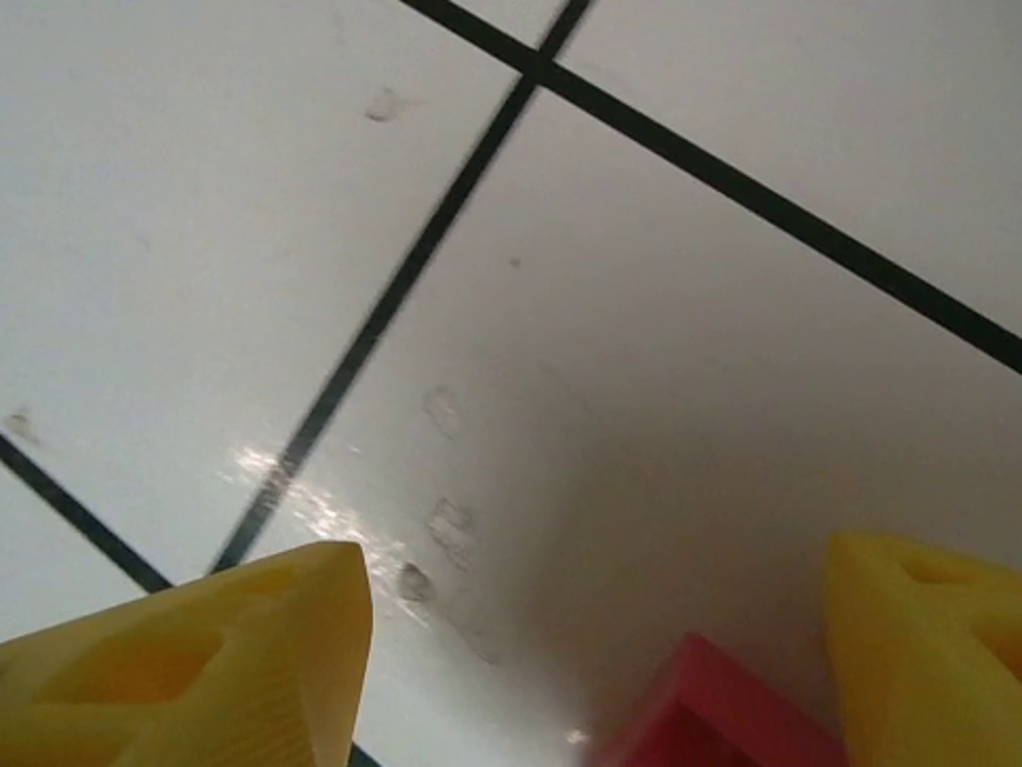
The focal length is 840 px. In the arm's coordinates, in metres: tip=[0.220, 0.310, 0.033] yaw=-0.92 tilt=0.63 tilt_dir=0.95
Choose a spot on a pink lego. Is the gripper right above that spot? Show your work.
Pink lego: pixel (711, 719)
Spot straight below the gripper: (624, 543)
Gap right in the picture: about 0.012 m
Gap up in the picture: about -0.018 m
Picture right, in the arm's axes = (cos(yaw), sin(yaw)) = (cos(-0.92), sin(-0.92)) = (0.606, -0.796)
Picture up, in the arm's axes = (-sin(yaw), cos(yaw)) = (0.796, 0.606)
Move = gap right * picture right + gap up * picture up = 0.012 * (0.606, -0.796) + (-0.018) * (0.796, 0.606) = (-0.007, -0.020) m
Target = tip + move = (0.220, 0.310) + (-0.007, -0.020) = (0.213, 0.290) m
Distance to move = sqrt((-0.007)^2 + (-0.020)^2) = 0.021 m
Lined up (within 0.02 m)? 0.021 >= 0.02, so no
